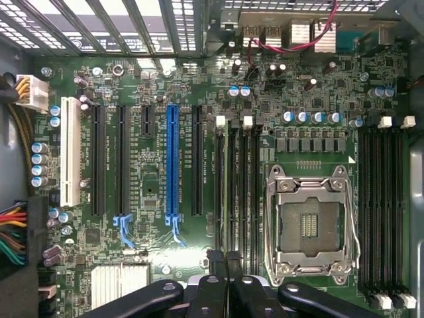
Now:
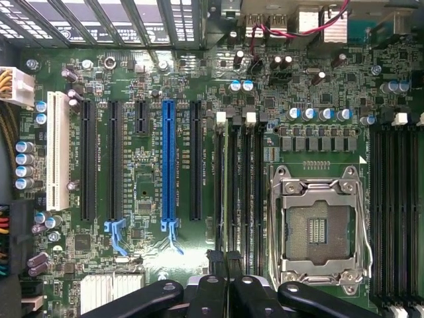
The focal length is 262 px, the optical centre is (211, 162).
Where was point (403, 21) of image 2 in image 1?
[387, 32]
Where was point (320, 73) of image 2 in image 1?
[312, 80]
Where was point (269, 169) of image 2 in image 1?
[264, 169]
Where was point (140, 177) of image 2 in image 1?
[146, 175]
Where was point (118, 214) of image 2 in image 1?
[125, 209]
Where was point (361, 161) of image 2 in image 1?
[350, 161]
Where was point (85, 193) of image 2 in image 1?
[95, 190]
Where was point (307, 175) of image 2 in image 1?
[299, 174]
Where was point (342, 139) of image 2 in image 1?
[332, 140]
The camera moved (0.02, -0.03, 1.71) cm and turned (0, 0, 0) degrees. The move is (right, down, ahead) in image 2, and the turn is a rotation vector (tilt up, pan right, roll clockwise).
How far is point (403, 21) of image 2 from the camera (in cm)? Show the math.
Match in image 1: (387, 32)
Lens distortion: small
Without the rotation = (387, 32) rotated by (0, 0, 0) degrees = (387, 32)
Disparity in x = 387 - 403 = -16 px
Pixels from centre = 387 - 211 = 176 px
Depth = (focal length * move right - pixels from centre * move ahead) / disparity = (262 * 0.02 - 176 * 1.71) / (-16) = (5.24 - 300.96) / (-16) = -295.72 / (-16) = 18.5 cm
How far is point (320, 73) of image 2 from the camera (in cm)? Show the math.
Match in image 1: (312, 80)
Lens distortion: small
Without the rotation = (312, 80) rotated by (0, 0, 0) degrees = (312, 80)
Disparity in x = 312 - 320 = -8 px, too small to triangulate
Depth ≈ 19.8 cm
